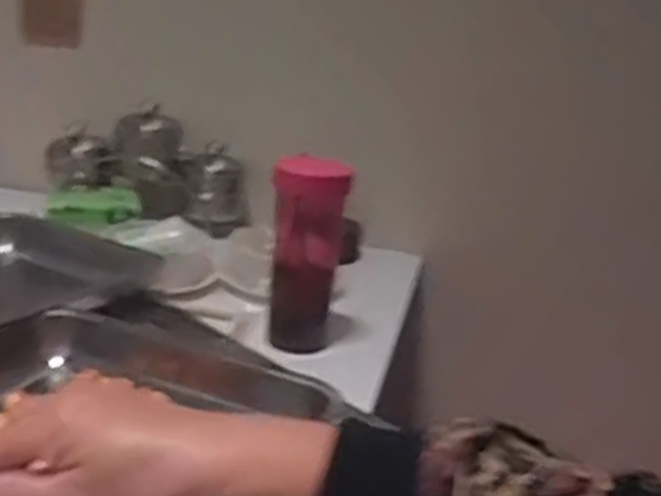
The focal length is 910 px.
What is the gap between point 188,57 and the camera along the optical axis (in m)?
1.342

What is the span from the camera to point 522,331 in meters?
1.229

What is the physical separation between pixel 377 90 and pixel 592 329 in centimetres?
39.0

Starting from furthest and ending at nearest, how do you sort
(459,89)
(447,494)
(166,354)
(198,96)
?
(198,96)
(459,89)
(166,354)
(447,494)

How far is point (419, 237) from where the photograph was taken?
1.280 m

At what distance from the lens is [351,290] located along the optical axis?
1104 millimetres

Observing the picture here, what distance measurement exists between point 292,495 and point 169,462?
55 mm

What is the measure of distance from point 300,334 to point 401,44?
0.341 meters

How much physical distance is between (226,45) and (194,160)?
225mm

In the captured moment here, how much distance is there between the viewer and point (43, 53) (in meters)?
1.250

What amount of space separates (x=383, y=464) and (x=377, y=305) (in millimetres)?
599

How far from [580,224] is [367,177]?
0.397m

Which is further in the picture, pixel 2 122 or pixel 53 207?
pixel 2 122

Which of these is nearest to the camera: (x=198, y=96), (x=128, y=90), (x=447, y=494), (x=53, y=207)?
(x=447, y=494)

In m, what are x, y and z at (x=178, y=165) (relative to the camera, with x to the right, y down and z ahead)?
(-0.196, -0.106, 1.166)

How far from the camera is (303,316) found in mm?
916

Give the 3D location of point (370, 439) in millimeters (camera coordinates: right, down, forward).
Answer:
(18, 87, 415)

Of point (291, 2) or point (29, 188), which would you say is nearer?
point (291, 2)

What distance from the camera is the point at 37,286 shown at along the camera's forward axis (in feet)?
3.222

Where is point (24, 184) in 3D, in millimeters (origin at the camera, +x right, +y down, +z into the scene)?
(-447, -93, 1318)

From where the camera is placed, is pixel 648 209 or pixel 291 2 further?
pixel 291 2

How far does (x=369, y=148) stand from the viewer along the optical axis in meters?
1.218

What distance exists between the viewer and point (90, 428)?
0.390m
